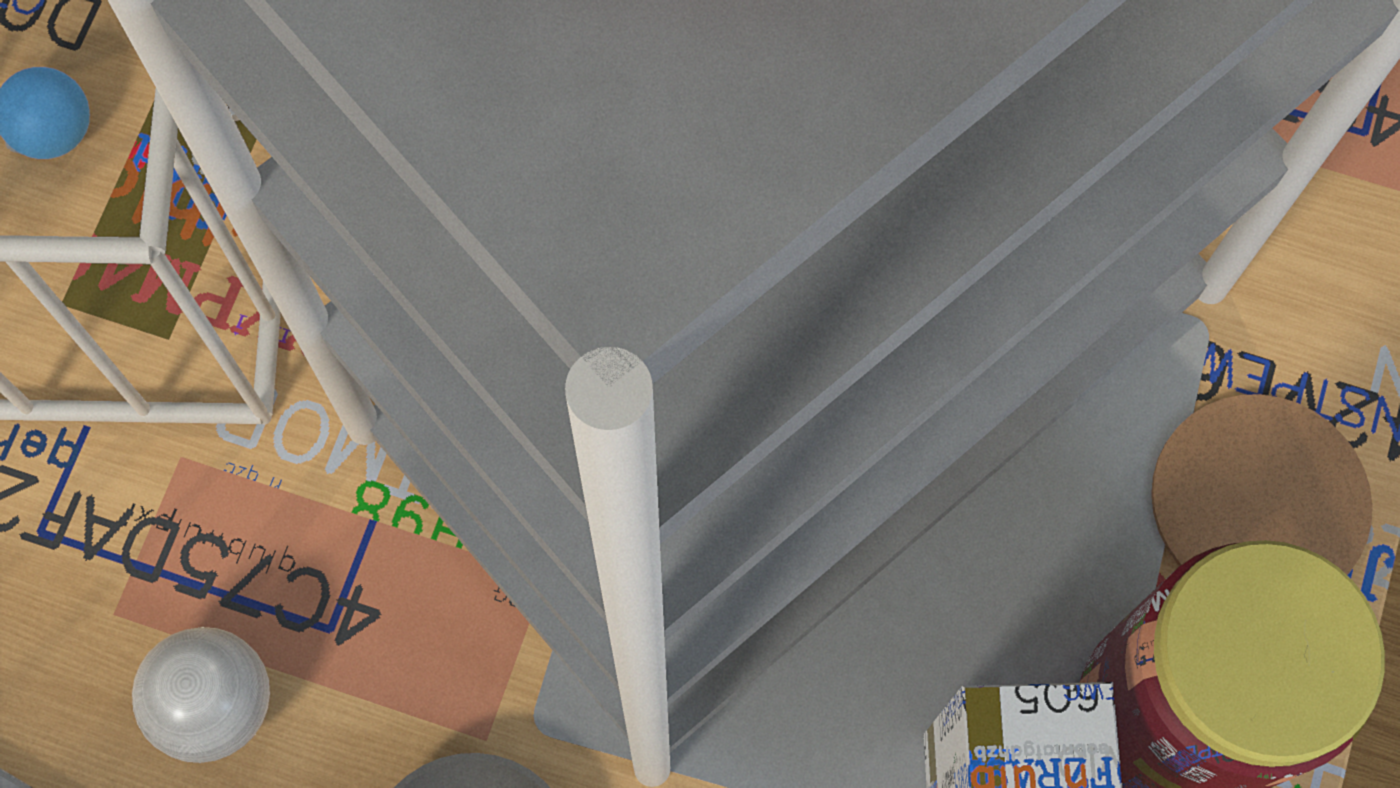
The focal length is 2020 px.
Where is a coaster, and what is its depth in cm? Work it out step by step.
Position in the image: (1261, 482)
Edge pixels: (1153, 476), (1369, 488)
Apparent span = √((1369 − 1153)² + (488 − 476)²) = 216 px
Actual span ≈ 9.7 cm
Distance from the camera = focal length × actual span / apparent span = 2020 × 9.7 / 216 = 90.7 cm
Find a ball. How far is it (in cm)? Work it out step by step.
Position in the image: (200, 694)
Edge pixels: (151, 743), (249, 646)
Apparent span = √((249 − 151)² + (743 − 646)²) = 138 px
Actual span ≈ 5.5 cm
Distance from the camera = focal length × actual span / apparent span = 2020 × 5.5 / 138 = 80.5 cm
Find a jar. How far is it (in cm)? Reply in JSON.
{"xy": [1241, 670], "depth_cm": 73.6}
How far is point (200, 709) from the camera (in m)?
0.829
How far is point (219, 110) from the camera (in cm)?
60.0
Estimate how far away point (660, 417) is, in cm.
49.8
